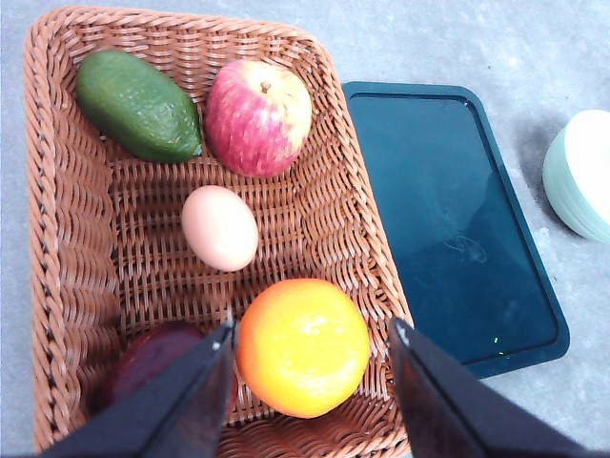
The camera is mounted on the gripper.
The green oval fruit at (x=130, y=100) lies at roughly 26.0 centimetres from the camera.
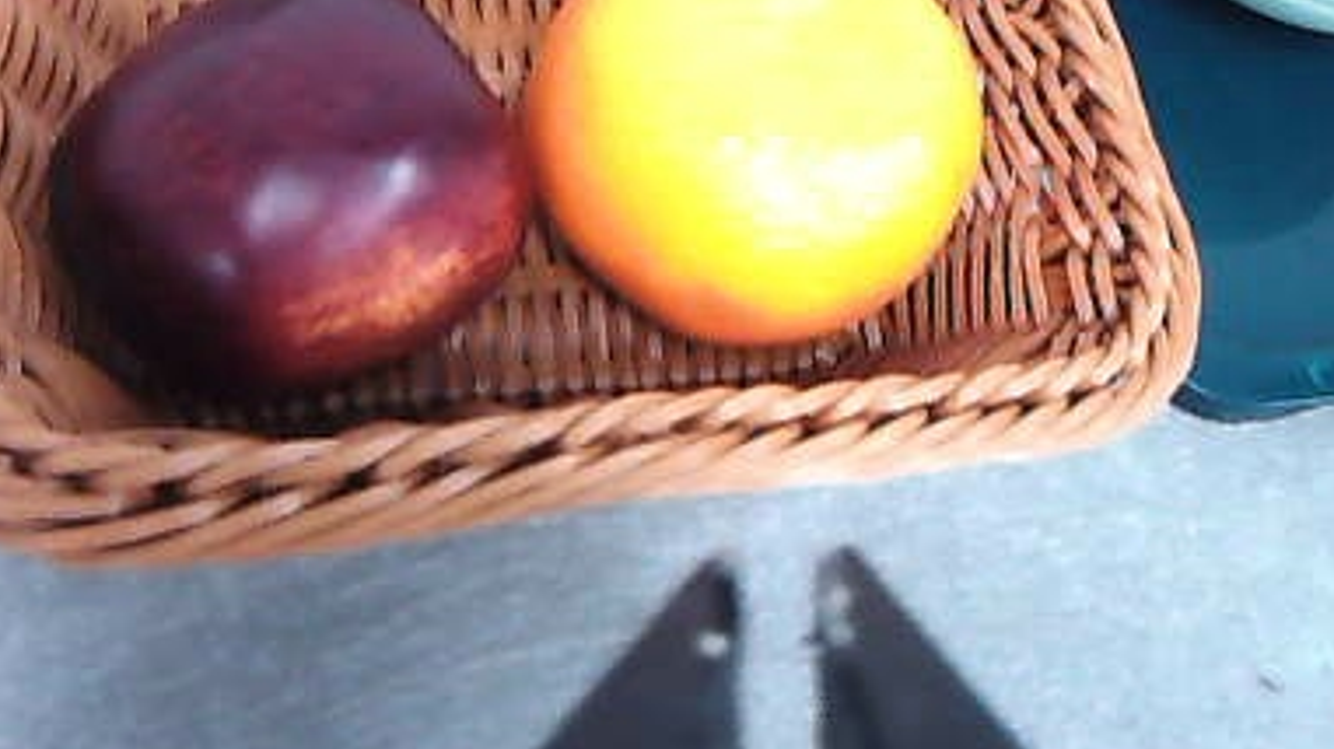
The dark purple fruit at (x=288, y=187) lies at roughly 21.8 centimetres from the camera.
